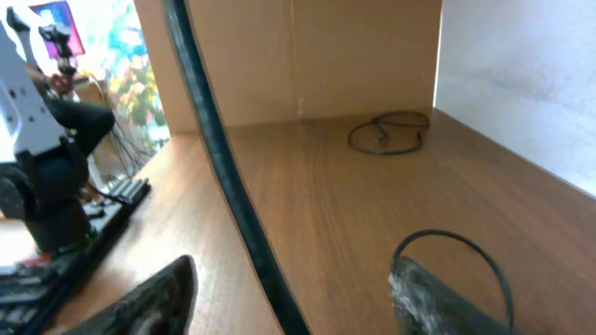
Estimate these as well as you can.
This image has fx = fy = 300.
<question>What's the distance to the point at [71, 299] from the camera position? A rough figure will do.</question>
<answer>14 inches</answer>
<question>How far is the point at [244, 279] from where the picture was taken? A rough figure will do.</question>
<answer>15 inches</answer>
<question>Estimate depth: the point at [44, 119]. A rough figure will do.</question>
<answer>14 inches</answer>
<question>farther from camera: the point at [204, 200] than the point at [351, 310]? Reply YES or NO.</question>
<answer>YES</answer>
